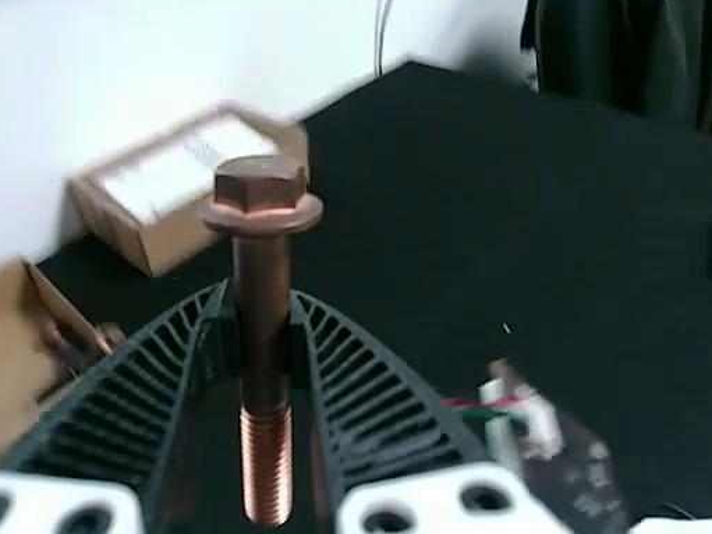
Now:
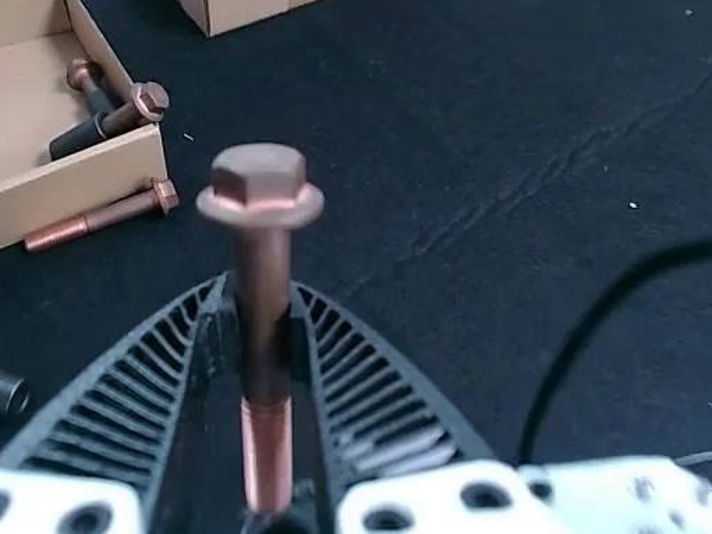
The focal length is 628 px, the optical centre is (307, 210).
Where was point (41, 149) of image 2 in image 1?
[25, 400]
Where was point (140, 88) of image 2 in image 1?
[101, 332]
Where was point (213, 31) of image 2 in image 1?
[155, 274]
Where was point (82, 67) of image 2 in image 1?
[54, 330]
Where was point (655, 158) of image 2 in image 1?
[517, 288]
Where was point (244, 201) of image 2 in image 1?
moved
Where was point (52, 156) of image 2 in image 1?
[35, 402]
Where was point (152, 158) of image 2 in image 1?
hidden
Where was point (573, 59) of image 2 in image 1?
[439, 228]
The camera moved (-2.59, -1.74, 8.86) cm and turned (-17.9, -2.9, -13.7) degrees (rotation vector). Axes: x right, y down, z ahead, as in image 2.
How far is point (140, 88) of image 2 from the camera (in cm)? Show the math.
Match in image 1: (101, 332)
Lens distortion: small
Without the rotation = (101, 332) rotated by (17.9, 2.9, 13.7) degrees = (136, 88)
Disparity in x = 136 − 140 = -4 px, too small to triangulate
Depth by eye ≈ 30.1 cm
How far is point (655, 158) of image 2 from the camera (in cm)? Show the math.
Match in image 1: (517, 288)
Lens distortion: small
Without the rotation = (517, 288) rotated by (17.9, 2.9, 13.7) degrees = (551, 144)
Disparity in x = 551 − 655 = -104 px
Pixels from centre = 551 − 307 = 244 px
Depth = (focal length × move right − pixels from centre × move ahead) / disparity = (628 × (-2.59) − 244 × 8.86) / (-104) = (-1626.52 − 2161.84) / (-104) = -3788.36 / (-104) = 36.4 cm
